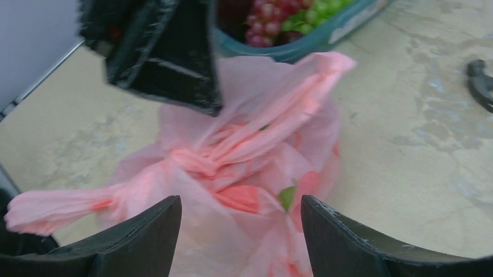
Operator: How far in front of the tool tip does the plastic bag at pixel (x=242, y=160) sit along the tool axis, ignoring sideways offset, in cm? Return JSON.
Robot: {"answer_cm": 6.2}
